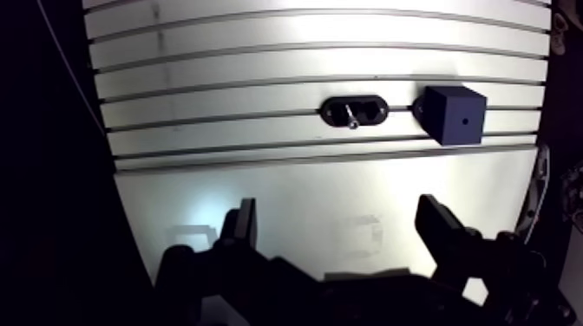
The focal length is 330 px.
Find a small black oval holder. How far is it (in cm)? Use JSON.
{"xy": [355, 113], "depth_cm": 47.1}
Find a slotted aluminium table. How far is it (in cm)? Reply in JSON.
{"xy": [304, 53], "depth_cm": 45.4}
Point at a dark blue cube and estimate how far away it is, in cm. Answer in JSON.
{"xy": [455, 114], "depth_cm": 42.4}
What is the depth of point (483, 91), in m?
0.478
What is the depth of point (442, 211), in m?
0.143
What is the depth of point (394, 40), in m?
0.444
